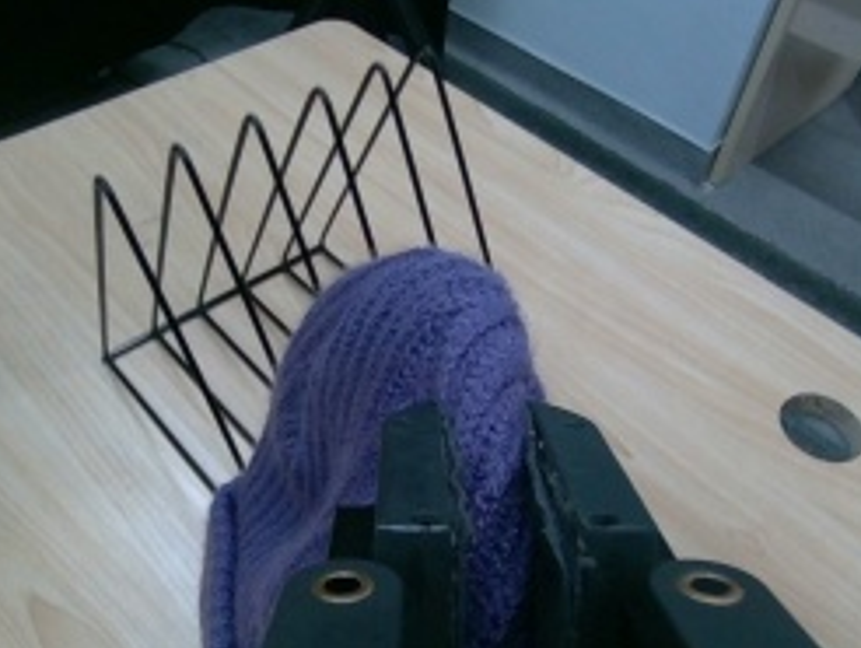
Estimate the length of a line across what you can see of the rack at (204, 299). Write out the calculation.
Actual size ≈ 26.9 cm
Edge pixels: (104, 352), (474, 203)
Apparent size = √((474 - 104)² + (352 - 203)²) = 399 px
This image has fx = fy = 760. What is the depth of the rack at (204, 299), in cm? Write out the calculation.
Depth = focal length × actual size / apparent size = 760 × 26.9 / 399 = 51.2 cm
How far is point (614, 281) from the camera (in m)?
0.503
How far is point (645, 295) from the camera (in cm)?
49.7
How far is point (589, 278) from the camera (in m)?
0.503
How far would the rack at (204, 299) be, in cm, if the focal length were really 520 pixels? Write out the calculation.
Depth = focal length × actual size / apparent size = 520 × 26.9 / 399 = 35.1 cm
